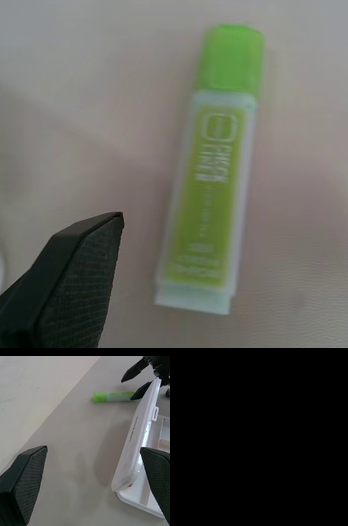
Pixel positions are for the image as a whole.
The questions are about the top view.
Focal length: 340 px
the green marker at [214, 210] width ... 2.4 centimetres
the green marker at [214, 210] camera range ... 11.4 centimetres
